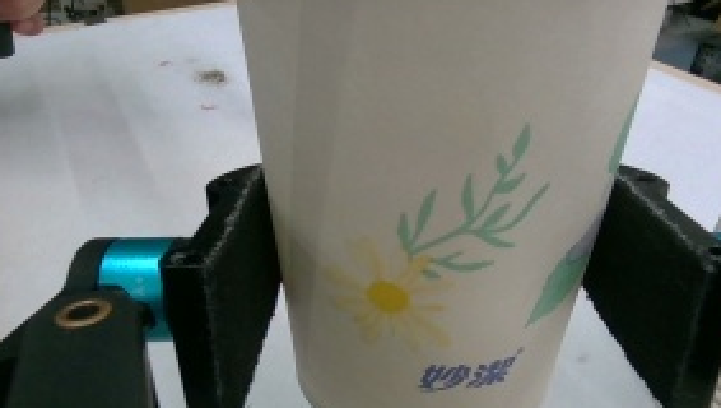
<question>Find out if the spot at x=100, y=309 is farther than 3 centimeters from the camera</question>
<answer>yes</answer>
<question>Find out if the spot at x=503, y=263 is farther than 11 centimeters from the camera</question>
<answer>no</answer>
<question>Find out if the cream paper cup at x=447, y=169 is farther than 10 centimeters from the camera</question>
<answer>no</answer>
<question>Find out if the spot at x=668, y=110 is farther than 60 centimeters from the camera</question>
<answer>no</answer>
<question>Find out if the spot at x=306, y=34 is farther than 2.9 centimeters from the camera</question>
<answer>yes</answer>
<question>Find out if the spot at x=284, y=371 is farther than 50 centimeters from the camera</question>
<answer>no</answer>
